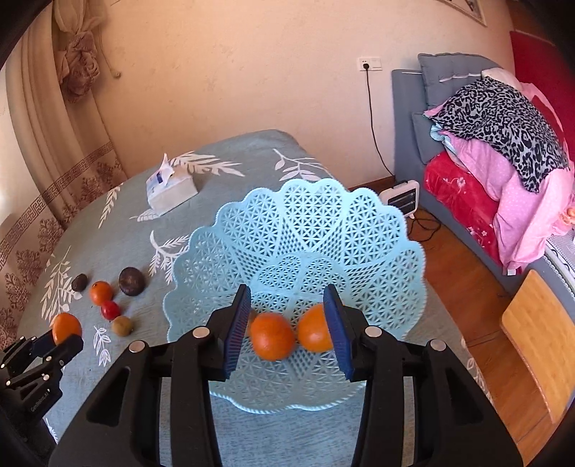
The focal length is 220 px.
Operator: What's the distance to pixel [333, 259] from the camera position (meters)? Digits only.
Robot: 0.219
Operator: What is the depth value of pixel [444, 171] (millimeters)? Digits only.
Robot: 971
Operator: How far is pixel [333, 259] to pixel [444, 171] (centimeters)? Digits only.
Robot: 120.0
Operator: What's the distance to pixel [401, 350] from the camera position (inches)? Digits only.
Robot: 2.4
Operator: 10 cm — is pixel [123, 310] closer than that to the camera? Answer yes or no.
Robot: No
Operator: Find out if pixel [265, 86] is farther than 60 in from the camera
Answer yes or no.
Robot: No
